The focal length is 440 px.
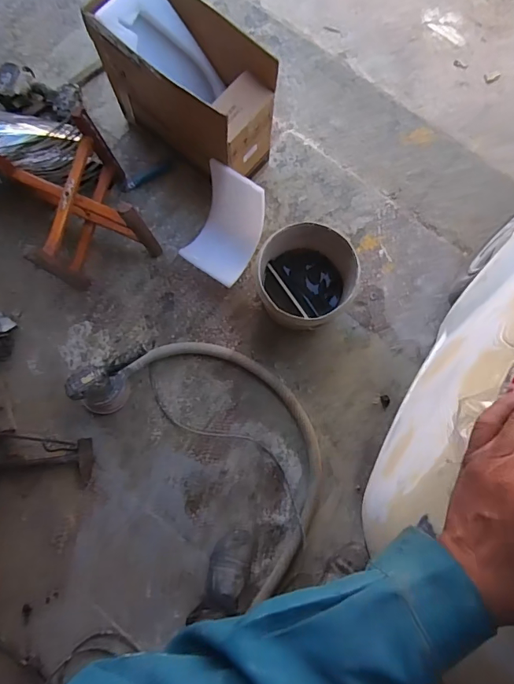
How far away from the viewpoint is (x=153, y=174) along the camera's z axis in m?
1.449

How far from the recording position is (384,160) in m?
1.416

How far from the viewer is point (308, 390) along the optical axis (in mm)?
1311

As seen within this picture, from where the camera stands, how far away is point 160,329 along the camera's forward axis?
135.0cm

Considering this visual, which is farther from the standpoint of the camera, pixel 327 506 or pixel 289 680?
pixel 327 506

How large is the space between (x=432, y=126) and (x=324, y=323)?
30.88 inches

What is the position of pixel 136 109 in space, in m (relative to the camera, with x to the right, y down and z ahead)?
(-0.364, -0.705, 1.316)

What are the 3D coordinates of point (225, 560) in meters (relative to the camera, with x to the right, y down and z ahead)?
(-0.084, 0.587, 1.207)

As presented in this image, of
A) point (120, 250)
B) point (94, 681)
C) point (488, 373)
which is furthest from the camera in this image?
point (120, 250)

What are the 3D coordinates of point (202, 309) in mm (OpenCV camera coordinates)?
(-167, -102, 1356)

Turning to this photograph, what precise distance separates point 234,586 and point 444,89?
5.687 ft

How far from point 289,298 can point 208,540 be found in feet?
2.342

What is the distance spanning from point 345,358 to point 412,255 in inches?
15.53

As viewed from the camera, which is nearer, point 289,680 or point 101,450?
point 289,680

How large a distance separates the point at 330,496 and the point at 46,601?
842 millimetres

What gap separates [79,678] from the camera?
28.2 centimetres

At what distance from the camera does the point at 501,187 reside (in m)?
1.385

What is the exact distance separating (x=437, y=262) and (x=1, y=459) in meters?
1.434

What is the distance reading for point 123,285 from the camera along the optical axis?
4.491ft

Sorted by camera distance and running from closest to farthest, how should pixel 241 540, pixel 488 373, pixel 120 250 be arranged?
pixel 488 373
pixel 241 540
pixel 120 250

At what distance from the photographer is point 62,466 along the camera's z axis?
129.3 cm

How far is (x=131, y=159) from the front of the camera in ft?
4.691

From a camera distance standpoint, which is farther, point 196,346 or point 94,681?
point 196,346
